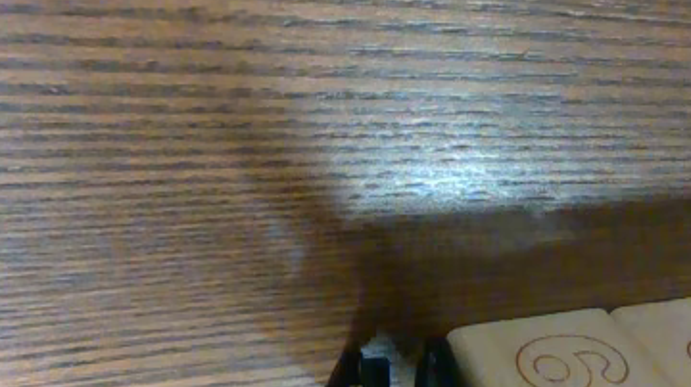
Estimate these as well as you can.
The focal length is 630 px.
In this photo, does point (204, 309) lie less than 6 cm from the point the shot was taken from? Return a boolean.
False
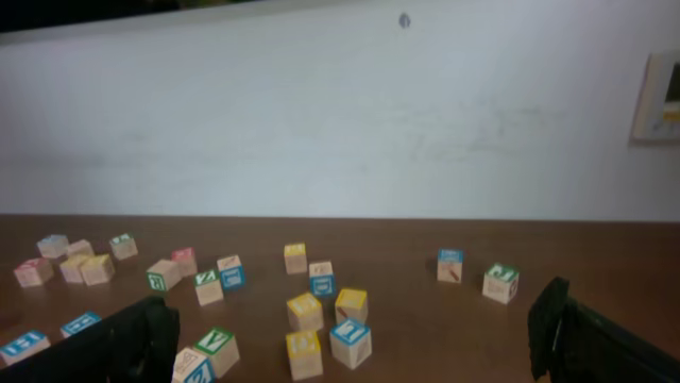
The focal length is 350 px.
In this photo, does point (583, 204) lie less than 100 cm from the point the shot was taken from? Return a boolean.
True
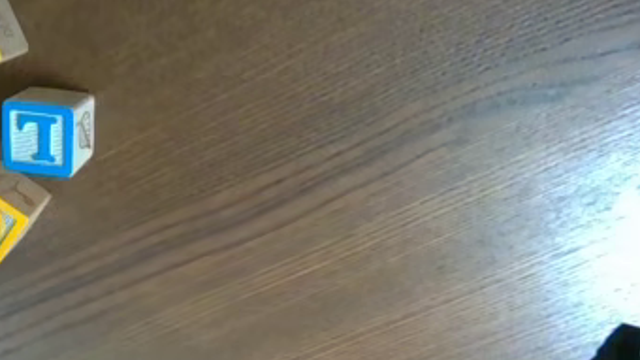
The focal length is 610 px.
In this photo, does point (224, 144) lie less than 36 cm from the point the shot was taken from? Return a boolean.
True
